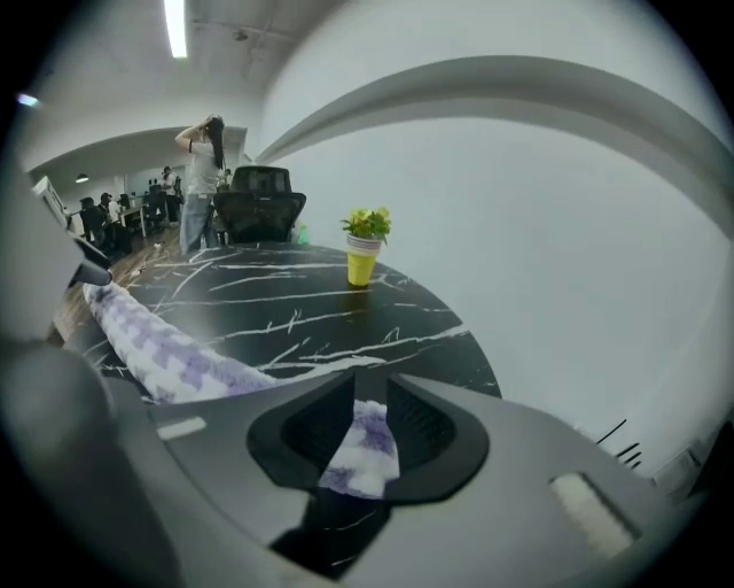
Measure the straight-line distance from pixel 335,391 to the small plant @ 365,248. They're about 28.6 centimetres apart.
Estimate depth: the small plant @ 365,248. The depth is 33.7 centimetres.
Work out how far pixel 290,330 is from pixel 403,364. About 16.3 centimetres apart.
distance from camera to pixel 290,330? Somewhere near 23.0 centimetres.
